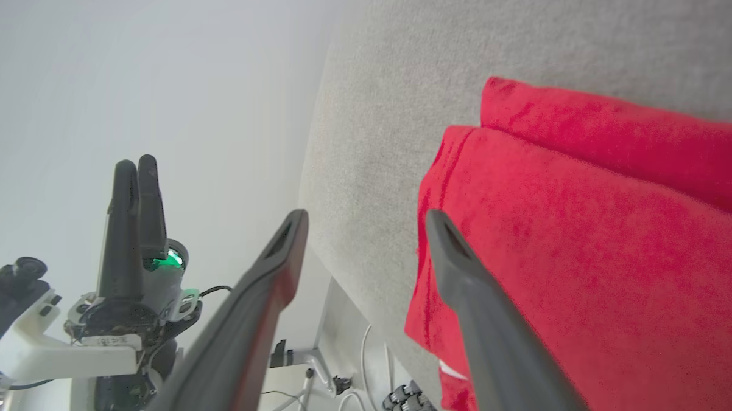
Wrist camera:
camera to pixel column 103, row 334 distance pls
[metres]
0.183 metres.

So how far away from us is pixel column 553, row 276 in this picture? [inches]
5.0 inches.

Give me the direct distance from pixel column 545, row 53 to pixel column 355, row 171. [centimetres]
20.4 centimetres.

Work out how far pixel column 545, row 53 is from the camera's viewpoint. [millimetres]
146 millimetres.

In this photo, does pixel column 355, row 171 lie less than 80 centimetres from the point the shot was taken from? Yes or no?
Yes.

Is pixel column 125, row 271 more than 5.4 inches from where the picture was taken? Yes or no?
Yes.

